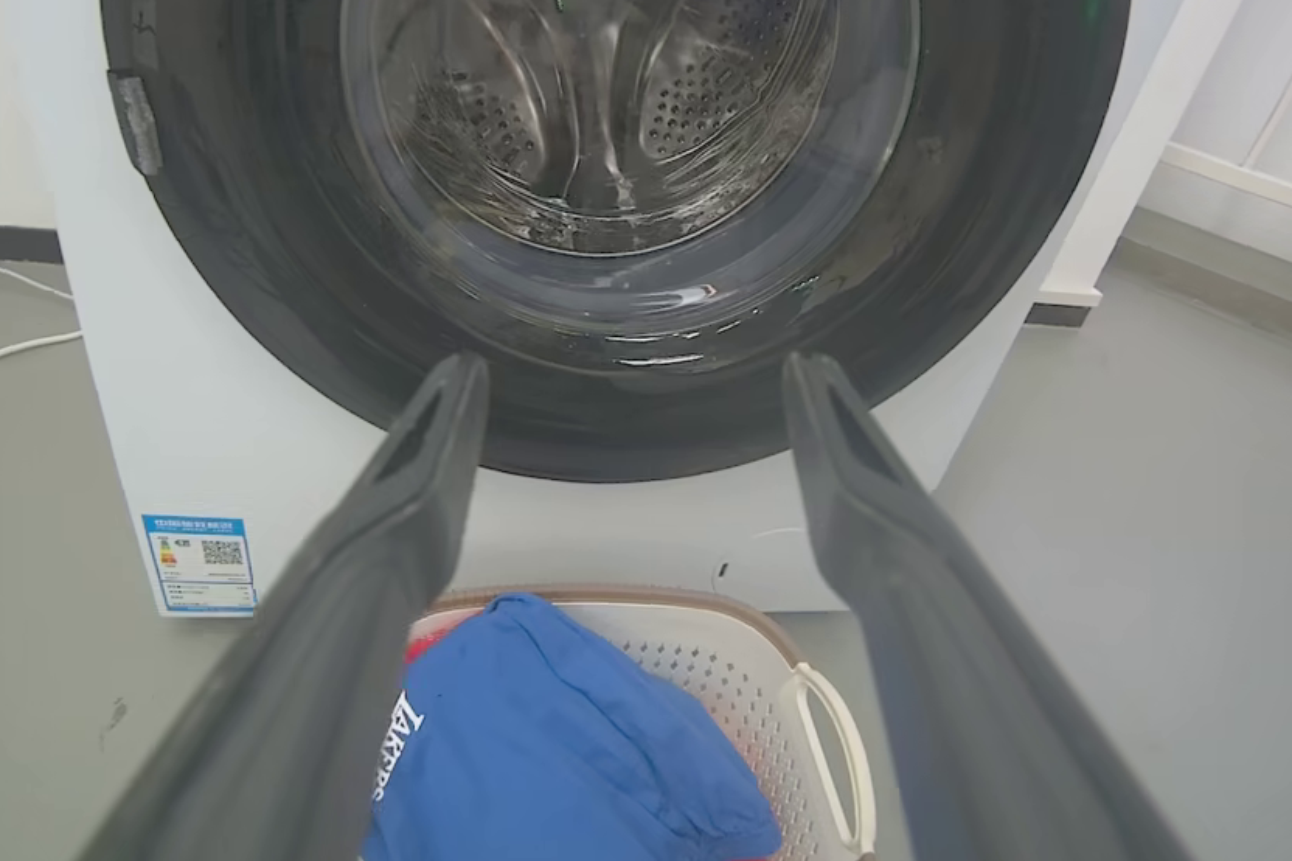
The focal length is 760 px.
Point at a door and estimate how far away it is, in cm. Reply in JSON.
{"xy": [1007, 104], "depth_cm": 39.9}
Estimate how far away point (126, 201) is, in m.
0.404
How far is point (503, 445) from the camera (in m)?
0.490
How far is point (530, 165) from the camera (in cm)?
47.3
